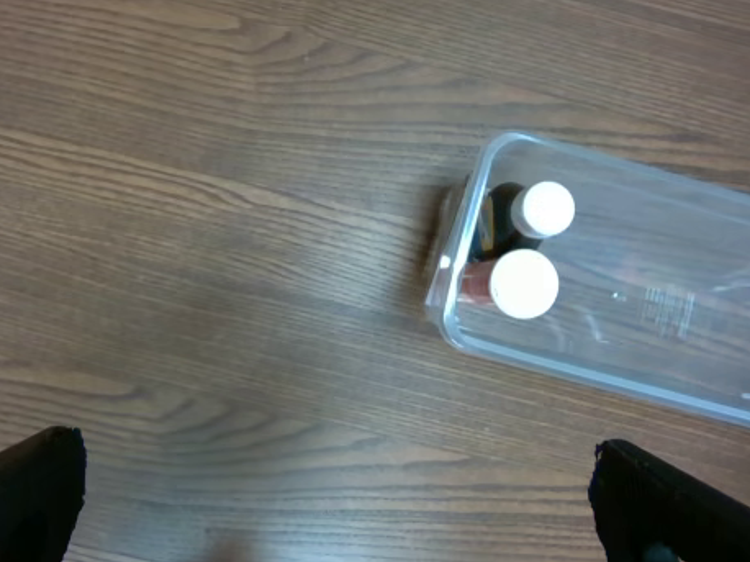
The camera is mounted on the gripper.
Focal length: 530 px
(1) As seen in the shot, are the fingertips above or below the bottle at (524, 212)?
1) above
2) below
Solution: 2) below
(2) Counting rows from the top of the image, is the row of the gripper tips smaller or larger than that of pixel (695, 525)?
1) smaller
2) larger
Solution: 1) smaller
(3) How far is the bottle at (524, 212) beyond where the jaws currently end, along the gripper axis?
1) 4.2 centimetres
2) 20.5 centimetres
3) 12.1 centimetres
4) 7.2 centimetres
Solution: 2) 20.5 centimetres
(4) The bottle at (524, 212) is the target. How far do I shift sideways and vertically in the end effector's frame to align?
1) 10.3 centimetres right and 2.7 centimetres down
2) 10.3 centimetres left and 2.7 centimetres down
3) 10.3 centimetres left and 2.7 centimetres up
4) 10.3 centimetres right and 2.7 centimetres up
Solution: 1) 10.3 centimetres right and 2.7 centimetres down
